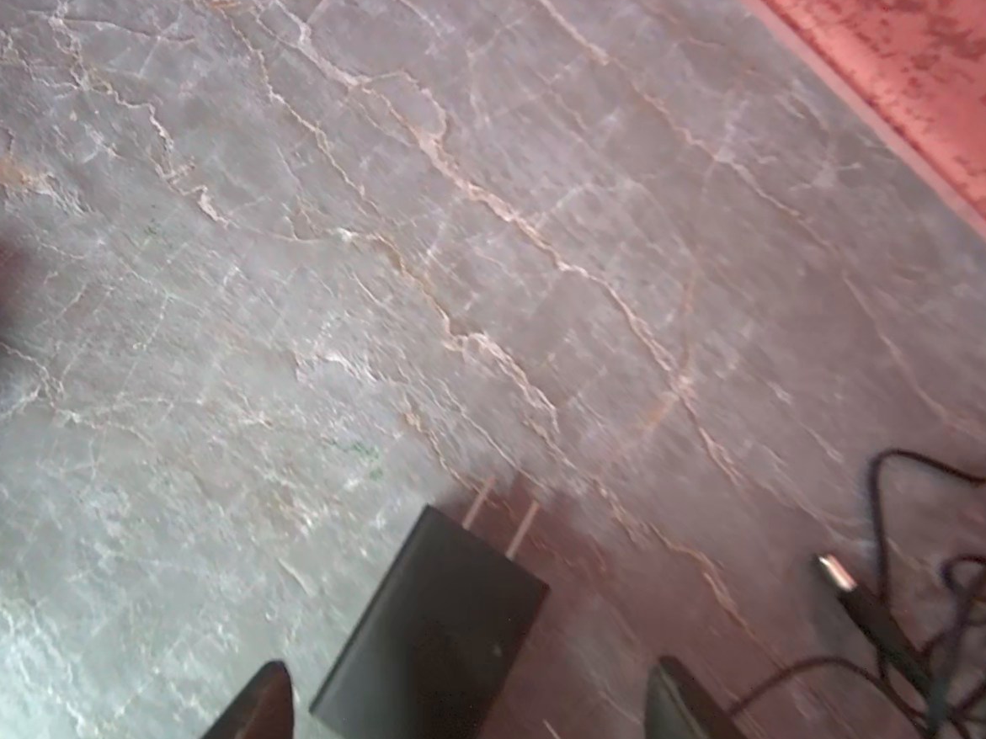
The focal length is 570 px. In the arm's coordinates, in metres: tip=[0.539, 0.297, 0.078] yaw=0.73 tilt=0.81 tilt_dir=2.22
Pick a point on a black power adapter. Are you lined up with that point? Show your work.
Black power adapter: at (432, 651)
Spot straight below the gripper: (441, 668)
Error right in the image ~ -0.002 m
Error up in the image ~ 0.003 m
Image right, in the arm's axes = (cos(yaw), sin(yaw)) = (cos(0.73), sin(0.73)) = (0.745, 0.667)
Image up, in the arm's axes = (-sin(yaw), cos(yaw)) = (-0.667, 0.745)
Move = error right * image right + error up * image up = -0.002 * (0.745, 0.667) + 0.003 * (-0.667, 0.745) = (-0.003, 0.001) m
Goal = tip + move = (0.539, 0.297) + (-0.003, 0.001) = (0.536, 0.298) m
Length of the move = sqrt((-0.003)**2 + 0.001**2) = 0.003 m
Lined up (within 0.02 m)? 0.003 < 0.02, so yes
